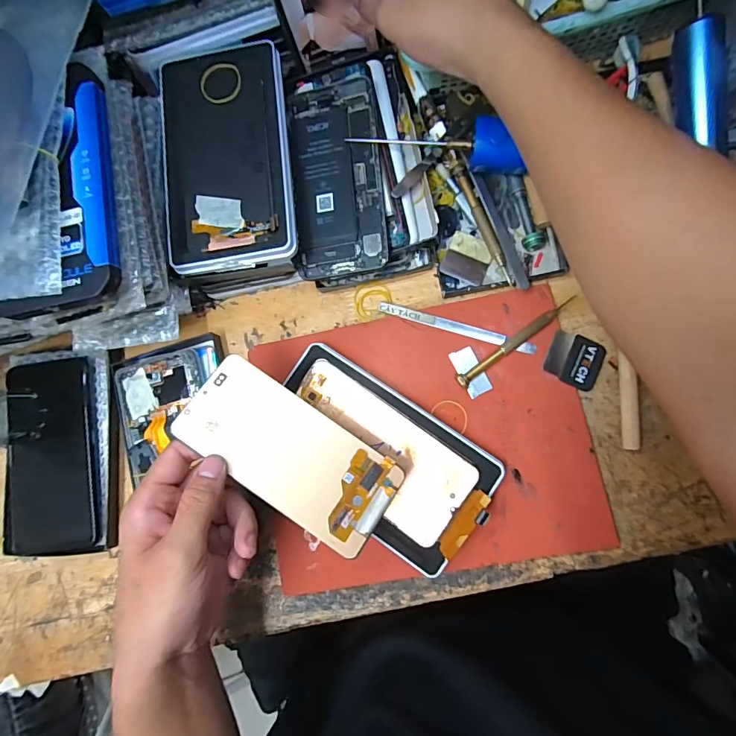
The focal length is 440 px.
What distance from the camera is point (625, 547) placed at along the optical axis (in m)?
0.320

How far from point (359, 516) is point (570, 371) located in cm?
19.3

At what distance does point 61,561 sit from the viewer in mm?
379

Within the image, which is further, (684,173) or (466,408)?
(466,408)

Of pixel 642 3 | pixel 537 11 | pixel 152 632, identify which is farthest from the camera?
pixel 537 11

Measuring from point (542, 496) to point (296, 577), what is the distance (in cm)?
20.1

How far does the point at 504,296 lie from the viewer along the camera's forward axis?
35.3cm

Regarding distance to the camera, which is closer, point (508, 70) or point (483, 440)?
point (508, 70)

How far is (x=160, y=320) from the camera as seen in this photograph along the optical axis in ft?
1.169

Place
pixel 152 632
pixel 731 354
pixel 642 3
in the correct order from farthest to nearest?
1. pixel 642 3
2. pixel 152 632
3. pixel 731 354

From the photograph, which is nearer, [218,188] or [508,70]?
[508,70]

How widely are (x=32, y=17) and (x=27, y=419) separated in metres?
0.334

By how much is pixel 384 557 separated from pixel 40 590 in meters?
0.300

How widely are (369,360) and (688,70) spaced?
0.300 metres

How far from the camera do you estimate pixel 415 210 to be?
0.359 meters

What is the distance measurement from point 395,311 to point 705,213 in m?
0.215

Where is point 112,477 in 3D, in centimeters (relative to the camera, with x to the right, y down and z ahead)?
(-21.9, 9.4, 37.4)

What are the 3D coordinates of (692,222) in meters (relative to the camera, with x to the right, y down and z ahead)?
(0.142, -0.064, 0.191)

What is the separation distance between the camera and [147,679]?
0.248 metres

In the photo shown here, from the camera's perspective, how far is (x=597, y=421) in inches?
13.22

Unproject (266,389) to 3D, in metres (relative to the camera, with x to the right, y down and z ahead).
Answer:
(-0.073, 0.016, 0.313)

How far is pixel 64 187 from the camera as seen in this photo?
277 millimetres

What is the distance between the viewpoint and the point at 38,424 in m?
0.433
